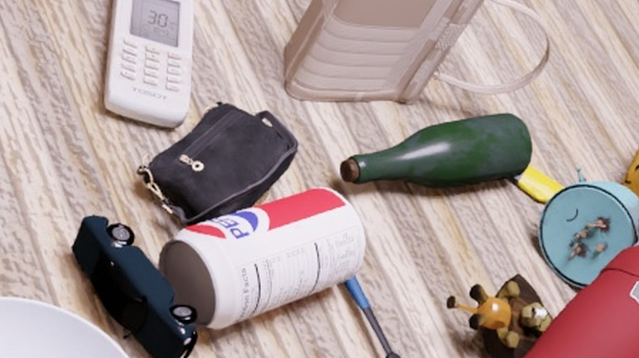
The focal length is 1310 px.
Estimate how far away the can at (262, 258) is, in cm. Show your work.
Edges: (173, 289), (360, 219)
Real size ≈ 13.7 cm
Apparent size = √((360 − 173)² + (289 − 219)²) = 200 px
Depth = focal length × real size / apparent size = 1310 × 13.7 / 200 = 89.7 cm
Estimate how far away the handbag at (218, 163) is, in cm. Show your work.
Edges: (165, 209), (276, 118)
Real size ≈ 10.4 cm
Apparent size = √((276 − 165)² + (209 − 118)²) = 144 px
Depth = focal length × real size / apparent size = 1310 × 10.4 / 144 = 94.6 cm
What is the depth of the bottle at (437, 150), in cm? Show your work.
Edges: (340, 167), (531, 143)
Real size ≈ 15.5 cm
Apparent size = √((531 − 340)² + (167 − 143)²) = 193 px
Depth = focal length × real size / apparent size = 1310 × 15.5 / 193 = 105.2 cm
